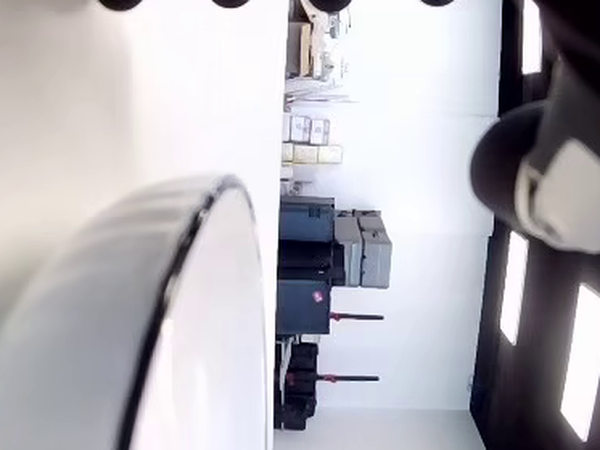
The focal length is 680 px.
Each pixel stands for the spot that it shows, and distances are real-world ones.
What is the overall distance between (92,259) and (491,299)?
3766mm

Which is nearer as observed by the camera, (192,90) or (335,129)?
(192,90)

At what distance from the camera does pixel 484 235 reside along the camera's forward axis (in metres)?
3.592

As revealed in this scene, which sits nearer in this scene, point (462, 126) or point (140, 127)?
point (140, 127)

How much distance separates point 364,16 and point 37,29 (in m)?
3.410

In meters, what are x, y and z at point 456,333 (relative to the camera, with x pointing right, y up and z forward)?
(0.873, -0.618, 3.707)

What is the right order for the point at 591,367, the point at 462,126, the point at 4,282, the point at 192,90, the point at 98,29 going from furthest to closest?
the point at 462,126, the point at 591,367, the point at 192,90, the point at 98,29, the point at 4,282

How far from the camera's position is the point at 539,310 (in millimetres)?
3259

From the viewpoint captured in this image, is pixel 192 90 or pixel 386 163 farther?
pixel 386 163

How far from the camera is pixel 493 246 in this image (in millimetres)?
3586

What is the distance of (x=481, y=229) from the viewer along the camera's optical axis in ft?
11.814

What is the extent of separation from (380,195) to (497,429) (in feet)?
4.705

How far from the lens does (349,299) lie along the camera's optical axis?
3.623 metres

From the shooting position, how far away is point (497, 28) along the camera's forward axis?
338.5 cm

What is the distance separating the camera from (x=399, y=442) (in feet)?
11.048

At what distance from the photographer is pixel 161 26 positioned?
17.3 centimetres

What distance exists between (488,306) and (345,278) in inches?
39.63

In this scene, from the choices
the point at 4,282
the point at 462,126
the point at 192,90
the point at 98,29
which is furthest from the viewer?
the point at 462,126

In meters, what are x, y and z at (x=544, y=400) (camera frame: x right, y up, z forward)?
(1.192, -0.882, 3.074)

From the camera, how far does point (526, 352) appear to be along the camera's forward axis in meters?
3.307

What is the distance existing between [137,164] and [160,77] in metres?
0.029

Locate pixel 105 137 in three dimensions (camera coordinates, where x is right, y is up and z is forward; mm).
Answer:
(-41, 18, 135)

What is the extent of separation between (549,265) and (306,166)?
1343 millimetres
